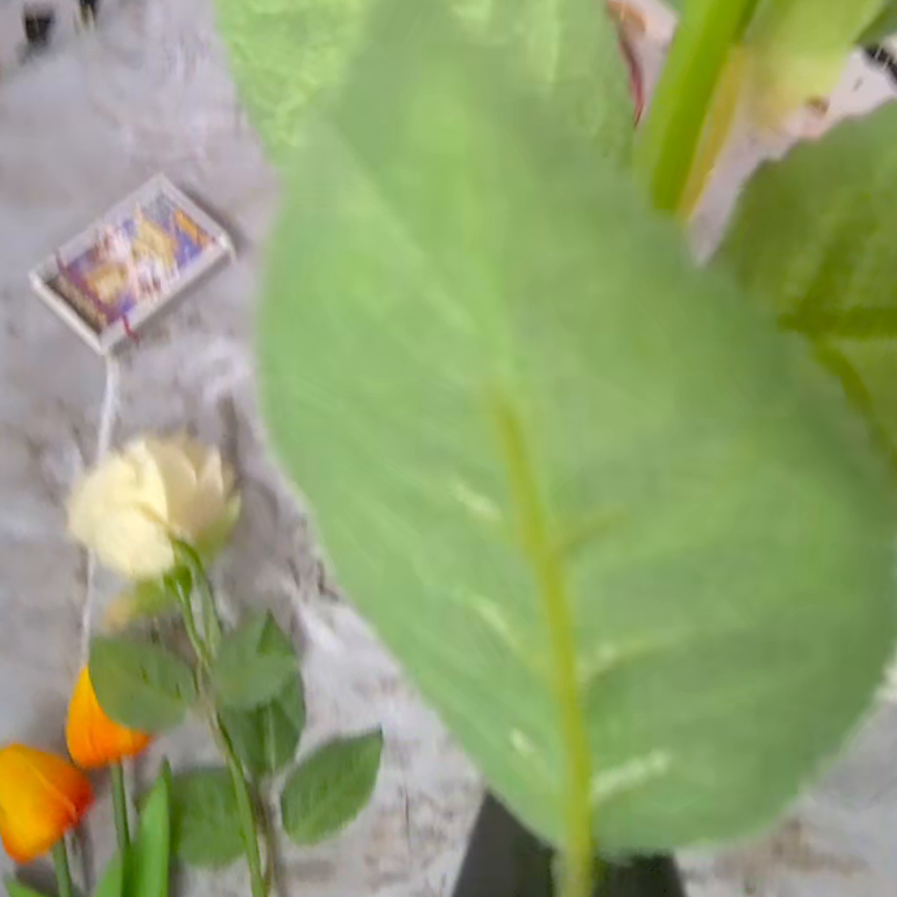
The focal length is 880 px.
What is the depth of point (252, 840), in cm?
38.2
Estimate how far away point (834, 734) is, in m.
0.06
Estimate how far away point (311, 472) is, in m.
0.07
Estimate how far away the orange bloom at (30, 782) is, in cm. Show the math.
Physical size ≈ 4.1 cm
Endpoints: (12, 745), (59, 839)
Size in the image = √((59 − 12)² + (839 − 745)²) = 105 px
Depth = focal length × physical size / size in the image = 880 × 4.1 / 105 = 34.4 cm
